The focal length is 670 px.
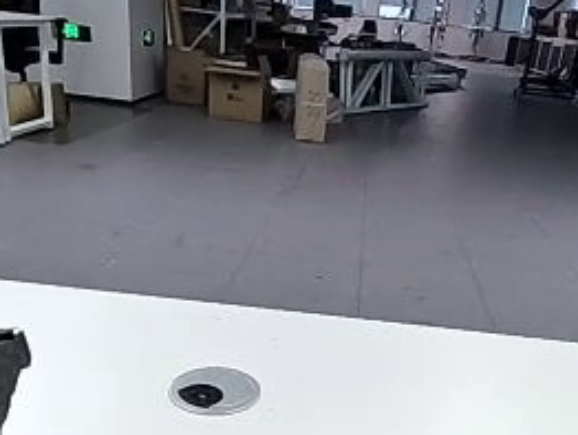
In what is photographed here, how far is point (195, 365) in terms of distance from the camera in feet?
1.490

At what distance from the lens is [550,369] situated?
18.20 inches

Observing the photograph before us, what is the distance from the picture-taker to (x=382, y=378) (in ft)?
1.452

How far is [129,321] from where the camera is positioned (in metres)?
0.509

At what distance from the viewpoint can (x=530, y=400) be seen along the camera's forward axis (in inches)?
16.67

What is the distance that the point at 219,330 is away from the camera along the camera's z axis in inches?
19.70

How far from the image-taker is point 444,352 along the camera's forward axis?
48.2cm

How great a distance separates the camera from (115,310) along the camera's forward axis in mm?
523

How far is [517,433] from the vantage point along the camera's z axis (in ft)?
1.272
